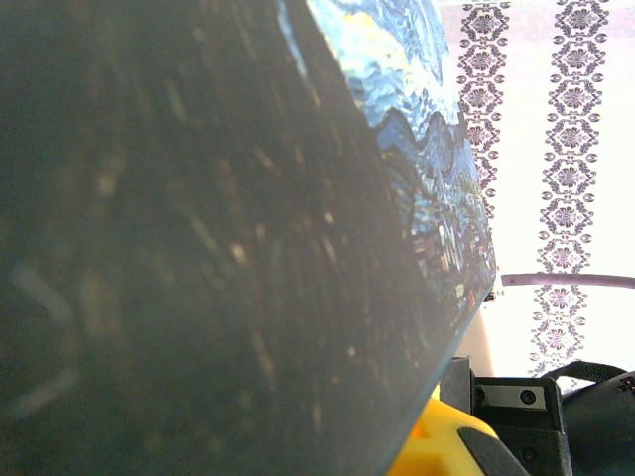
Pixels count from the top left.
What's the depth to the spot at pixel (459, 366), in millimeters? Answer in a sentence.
The distance from the camera to the spot at pixel (459, 366) is 148 millimeters.
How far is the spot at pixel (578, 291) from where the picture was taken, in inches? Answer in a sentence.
The estimated depth of the spot at pixel (578, 291) from the camera is 22.0 inches.
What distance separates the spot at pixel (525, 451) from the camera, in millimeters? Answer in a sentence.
The z-distance from the camera to the spot at pixel (525, 451) is 151 millimeters.
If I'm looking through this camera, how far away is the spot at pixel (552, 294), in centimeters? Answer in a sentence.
From where the picture was taken, the spot at pixel (552, 294) is about 56.7 centimeters away.
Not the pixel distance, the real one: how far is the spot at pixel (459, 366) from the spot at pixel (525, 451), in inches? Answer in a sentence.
From the spot at pixel (459, 366) to the spot at pixel (525, 451) it is 1.7 inches.
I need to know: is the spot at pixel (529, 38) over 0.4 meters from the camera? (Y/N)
Y
